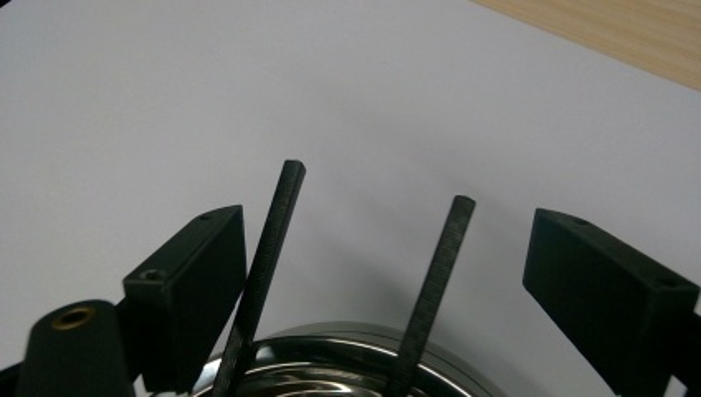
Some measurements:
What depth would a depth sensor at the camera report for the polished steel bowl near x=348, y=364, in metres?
0.094 meters

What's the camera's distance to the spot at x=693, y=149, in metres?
0.157 meters

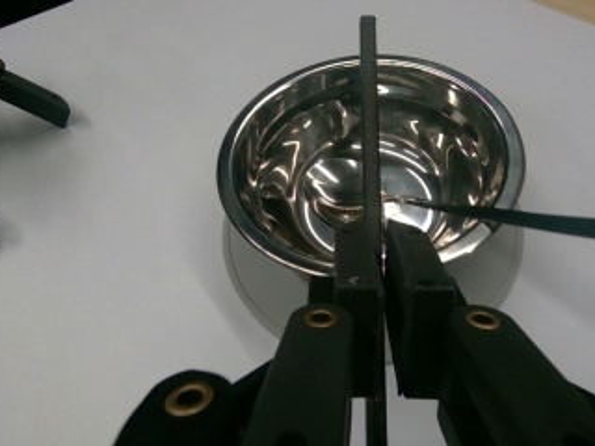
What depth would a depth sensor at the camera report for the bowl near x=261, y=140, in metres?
0.212 meters

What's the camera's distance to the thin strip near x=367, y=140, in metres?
0.118 meters

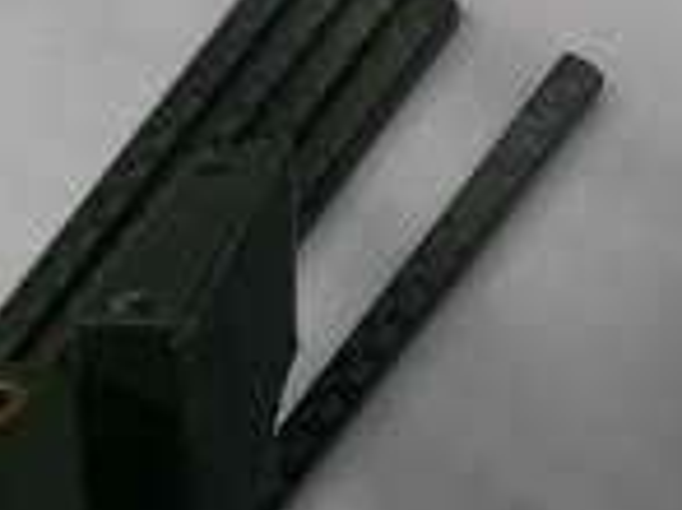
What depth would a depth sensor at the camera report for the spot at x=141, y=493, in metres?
0.071 meters

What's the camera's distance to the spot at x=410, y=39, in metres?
0.125 meters

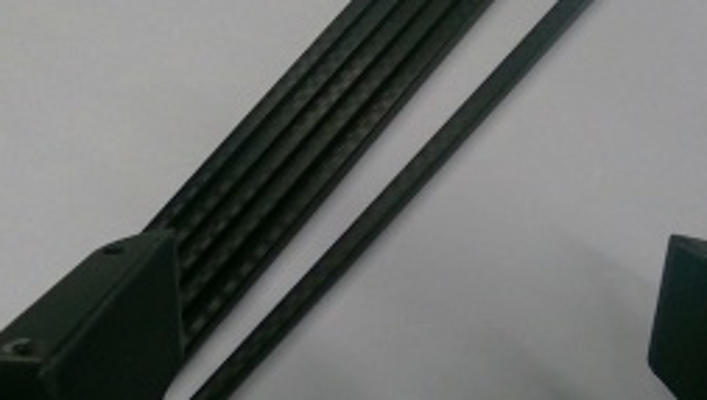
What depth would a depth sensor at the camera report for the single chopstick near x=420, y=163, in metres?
0.144 meters

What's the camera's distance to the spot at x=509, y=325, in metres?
0.125 meters

